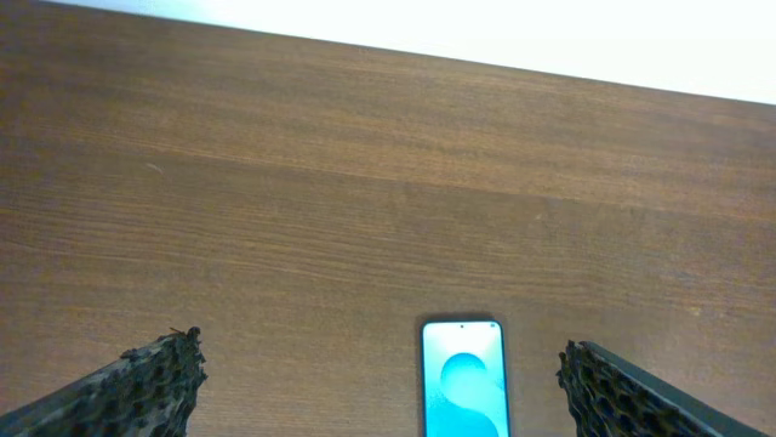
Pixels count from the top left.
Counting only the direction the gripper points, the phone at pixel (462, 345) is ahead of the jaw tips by 196mm.
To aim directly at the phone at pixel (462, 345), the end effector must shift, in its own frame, down.
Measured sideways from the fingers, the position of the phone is 66mm to the right.
